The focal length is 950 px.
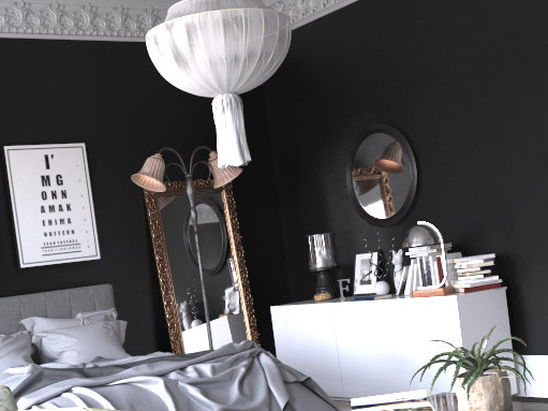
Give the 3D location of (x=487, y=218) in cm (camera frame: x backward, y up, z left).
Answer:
(-767, -11, -171)

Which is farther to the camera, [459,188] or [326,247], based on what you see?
[326,247]

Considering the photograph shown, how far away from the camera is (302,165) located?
31.3 feet

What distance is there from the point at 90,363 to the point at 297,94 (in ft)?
12.6

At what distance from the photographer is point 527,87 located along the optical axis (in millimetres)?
7291

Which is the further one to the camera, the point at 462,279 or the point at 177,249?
the point at 177,249

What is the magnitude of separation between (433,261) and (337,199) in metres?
1.67

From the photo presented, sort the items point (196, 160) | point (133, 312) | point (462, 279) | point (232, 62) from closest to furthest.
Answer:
point (232, 62) → point (462, 279) → point (133, 312) → point (196, 160)

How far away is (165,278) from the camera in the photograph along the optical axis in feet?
29.0

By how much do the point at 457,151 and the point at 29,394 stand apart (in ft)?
13.1

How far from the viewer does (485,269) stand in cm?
736

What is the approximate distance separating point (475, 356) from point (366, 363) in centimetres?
409

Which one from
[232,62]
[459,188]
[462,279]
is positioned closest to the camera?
[232,62]

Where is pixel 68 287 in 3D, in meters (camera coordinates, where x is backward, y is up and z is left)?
(-8.41, -0.72, 1.83)

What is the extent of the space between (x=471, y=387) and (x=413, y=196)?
4.57 meters

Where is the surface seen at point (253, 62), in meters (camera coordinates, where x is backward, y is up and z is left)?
(-4.99, 0.73, 0.11)

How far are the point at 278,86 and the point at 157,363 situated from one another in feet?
13.7

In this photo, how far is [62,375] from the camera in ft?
19.9

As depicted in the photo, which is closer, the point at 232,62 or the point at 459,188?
the point at 232,62

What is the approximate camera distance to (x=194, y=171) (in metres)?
9.35

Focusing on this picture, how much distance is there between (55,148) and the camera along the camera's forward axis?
8.46 meters

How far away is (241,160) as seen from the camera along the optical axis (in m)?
5.11

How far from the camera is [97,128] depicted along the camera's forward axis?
28.8 ft
